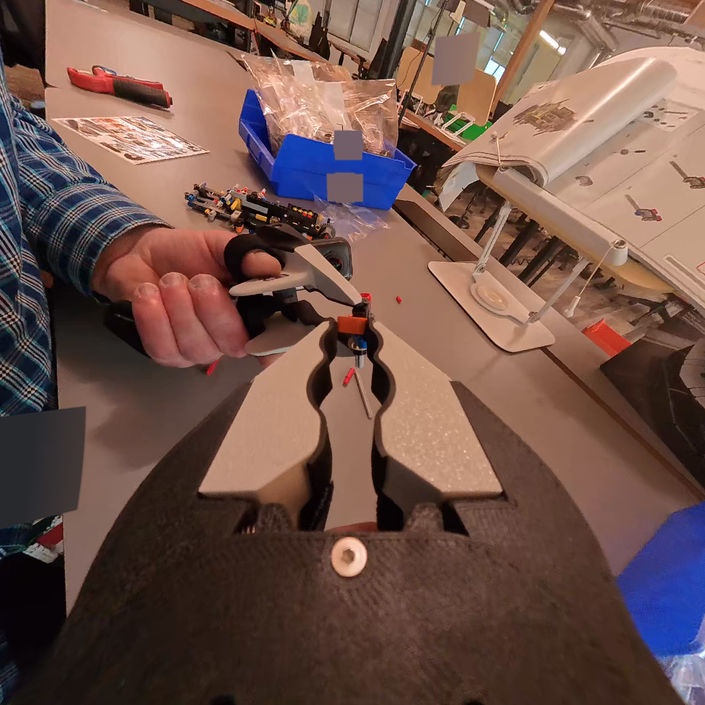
**Question:** Work out how far the small lego assembly near x=354, y=329 is from the camera's viewpoint. Report lengths in cm. Answer in a sentence.
**Answer:** Relative to the camera, the small lego assembly near x=354, y=329 sits at a depth of 14.6 cm.

**Question:** What's the range from the camera to the spot at pixel x=370, y=271, in cm? Answer in a sentence.
**Answer:** Measured from the camera, the spot at pixel x=370, y=271 is 47.2 cm away.

**Question:** What depth does the camera see the spot at pixel x=696, y=340 at, in cm? Answer in a sentence.
**Answer:** The photo places the spot at pixel x=696, y=340 at a depth of 40.1 cm.

**Question:** The spot at pixel x=407, y=477 is less than 5 cm from camera, true? Return a boolean.
**Answer:** False

**Question:** The spot at pixel x=572, y=452 and the spot at pixel x=619, y=346: which of them is farther from the lens? Answer in a sentence.
**Answer:** For the spot at pixel x=572, y=452 versus the spot at pixel x=619, y=346, the deeper object is the spot at pixel x=619, y=346.

